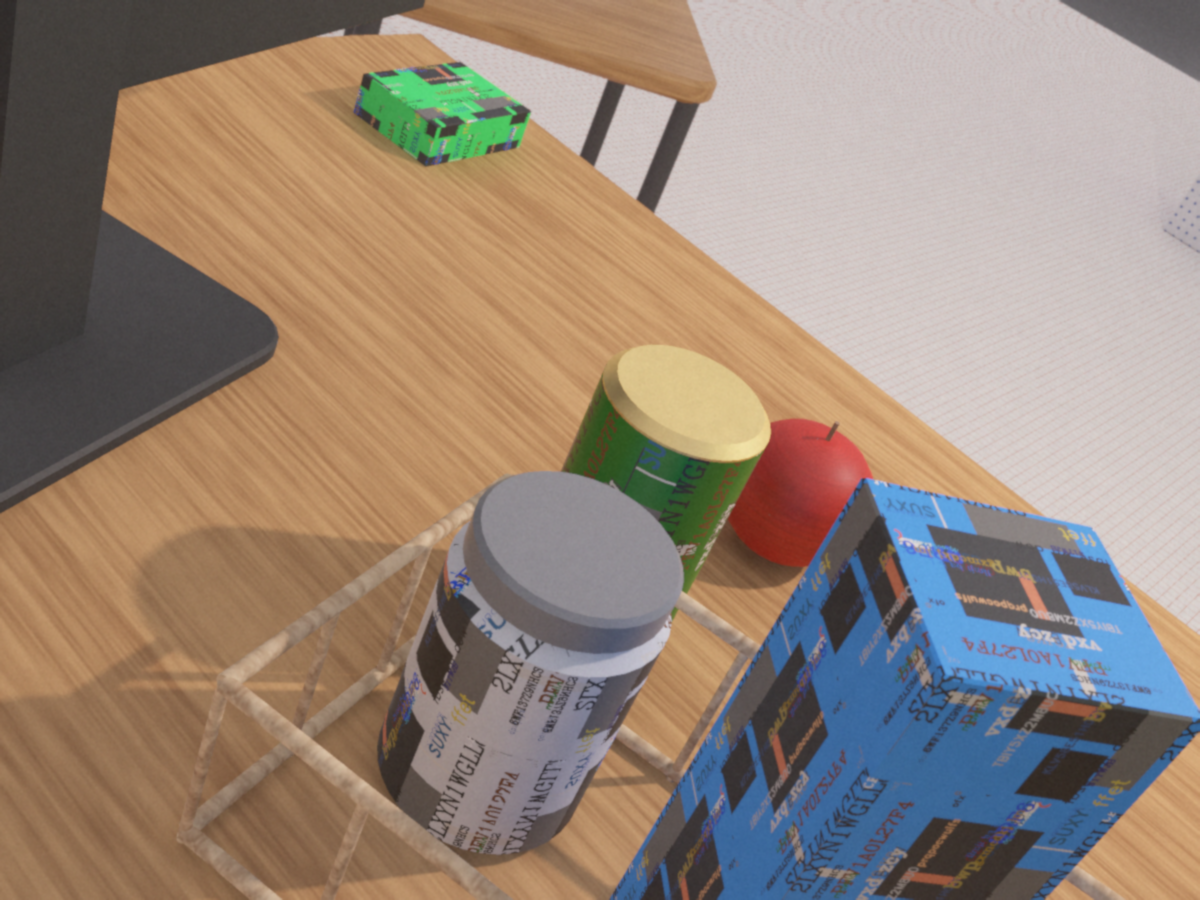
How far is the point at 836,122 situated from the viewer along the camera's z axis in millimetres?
3044

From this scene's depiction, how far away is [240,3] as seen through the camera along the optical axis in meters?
0.595

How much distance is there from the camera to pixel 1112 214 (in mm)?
3213

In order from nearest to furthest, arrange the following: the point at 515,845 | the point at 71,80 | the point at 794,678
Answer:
1. the point at 794,678
2. the point at 515,845
3. the point at 71,80

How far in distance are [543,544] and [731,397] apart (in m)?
0.123

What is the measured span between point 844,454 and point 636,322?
0.198 m

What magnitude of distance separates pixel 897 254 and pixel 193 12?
2.147m

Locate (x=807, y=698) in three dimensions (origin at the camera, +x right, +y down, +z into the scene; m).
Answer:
(0.053, 0.063, 0.343)

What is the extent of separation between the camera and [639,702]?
1.757 feet

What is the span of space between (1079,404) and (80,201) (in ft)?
6.845

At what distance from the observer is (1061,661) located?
30.6 cm

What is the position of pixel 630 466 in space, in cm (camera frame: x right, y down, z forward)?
(1.1, 0.6, 47.7)

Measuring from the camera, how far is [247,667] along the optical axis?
1.257ft

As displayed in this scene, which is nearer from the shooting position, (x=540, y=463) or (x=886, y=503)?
(x=886, y=503)

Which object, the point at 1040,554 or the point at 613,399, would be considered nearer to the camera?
the point at 1040,554

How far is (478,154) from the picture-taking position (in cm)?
86.3

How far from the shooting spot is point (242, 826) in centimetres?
43.2
